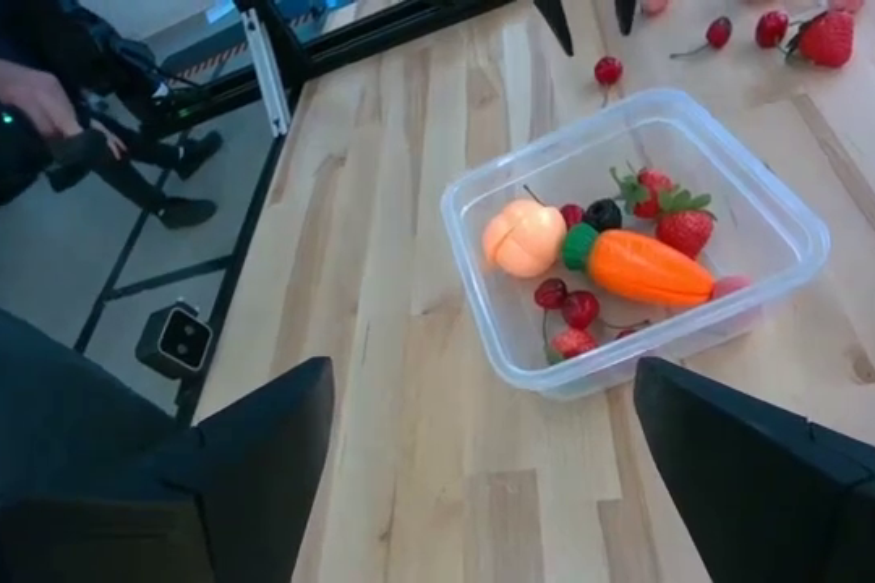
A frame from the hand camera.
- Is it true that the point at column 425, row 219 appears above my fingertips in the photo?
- Yes.
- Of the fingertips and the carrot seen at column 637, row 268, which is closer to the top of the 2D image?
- The carrot seen at column 637, row 268.
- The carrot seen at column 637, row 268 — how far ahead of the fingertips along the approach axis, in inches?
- 8in.
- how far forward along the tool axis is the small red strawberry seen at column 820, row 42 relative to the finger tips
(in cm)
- 32cm.
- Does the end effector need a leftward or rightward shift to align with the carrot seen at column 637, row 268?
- Right.
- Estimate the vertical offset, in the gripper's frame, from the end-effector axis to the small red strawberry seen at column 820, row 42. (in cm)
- Up: 9cm.
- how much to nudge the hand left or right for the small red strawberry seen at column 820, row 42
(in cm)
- Right: 26cm.
